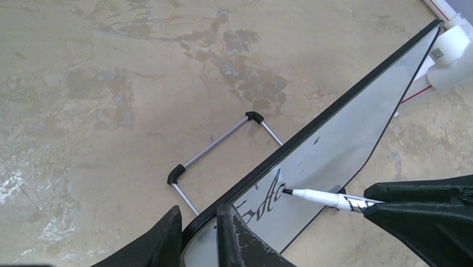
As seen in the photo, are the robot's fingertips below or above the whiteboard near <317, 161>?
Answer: below
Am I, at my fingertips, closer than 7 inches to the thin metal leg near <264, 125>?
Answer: no
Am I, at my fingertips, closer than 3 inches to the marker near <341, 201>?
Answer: no
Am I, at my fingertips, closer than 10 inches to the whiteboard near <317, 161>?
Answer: yes
